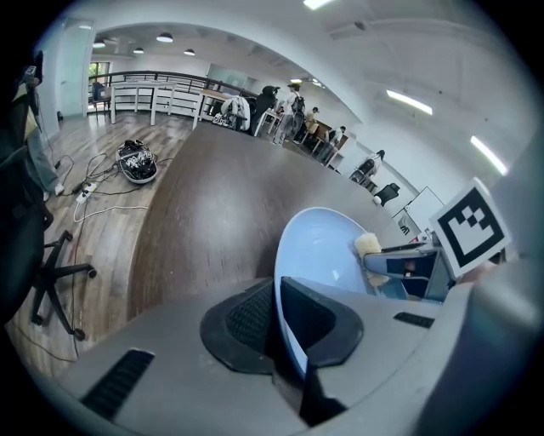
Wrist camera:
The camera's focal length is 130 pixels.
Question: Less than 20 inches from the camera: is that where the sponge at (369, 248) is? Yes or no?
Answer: Yes

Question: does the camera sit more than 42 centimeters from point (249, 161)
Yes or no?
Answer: No

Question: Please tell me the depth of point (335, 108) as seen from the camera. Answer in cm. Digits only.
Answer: 358.0

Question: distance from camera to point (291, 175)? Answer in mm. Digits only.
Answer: 317

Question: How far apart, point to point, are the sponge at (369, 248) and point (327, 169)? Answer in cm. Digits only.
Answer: 50.2

